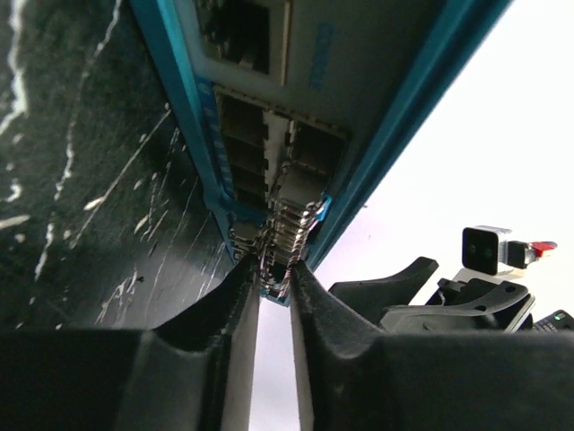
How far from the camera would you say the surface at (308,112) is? 64 millimetres.
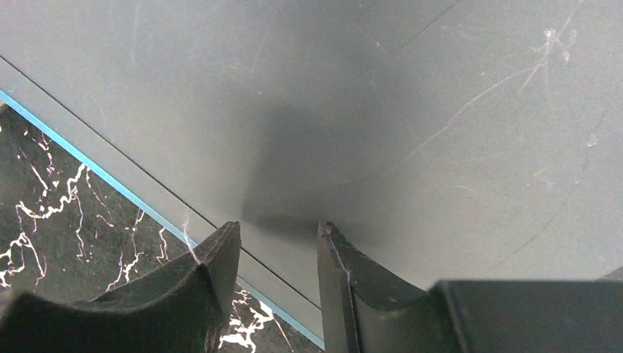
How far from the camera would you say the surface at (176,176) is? 158 millimetres.
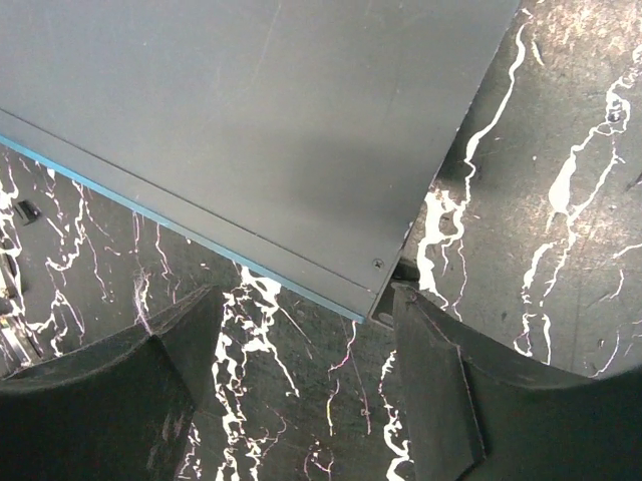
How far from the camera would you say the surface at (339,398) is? 296 millimetres.
